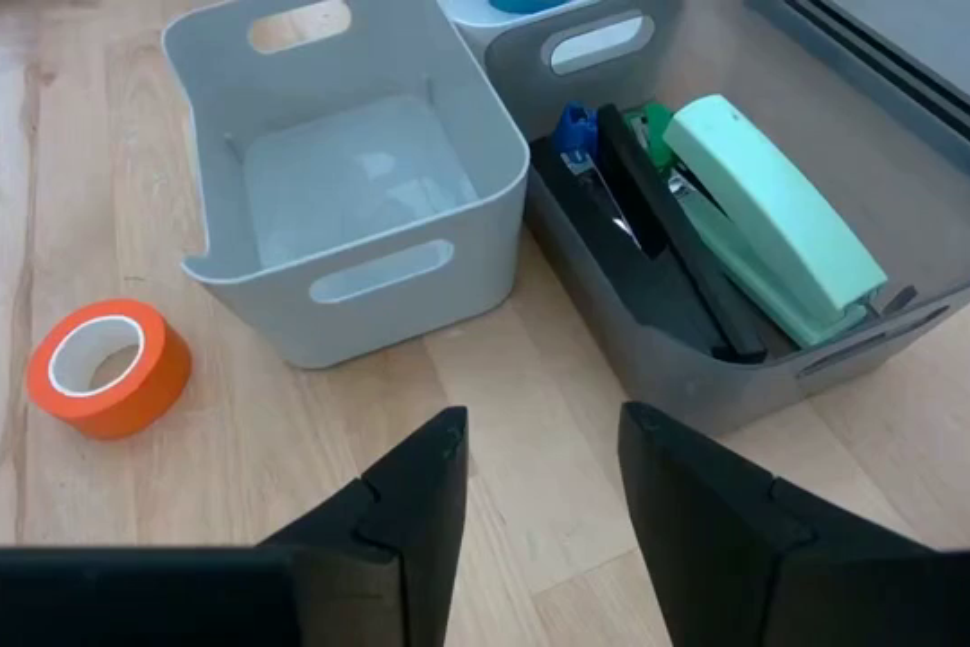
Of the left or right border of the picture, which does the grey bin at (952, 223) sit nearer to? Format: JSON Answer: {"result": "right"}
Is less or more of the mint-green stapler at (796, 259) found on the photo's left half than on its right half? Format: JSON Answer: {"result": "less"}
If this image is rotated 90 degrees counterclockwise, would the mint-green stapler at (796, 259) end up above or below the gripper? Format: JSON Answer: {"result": "above"}
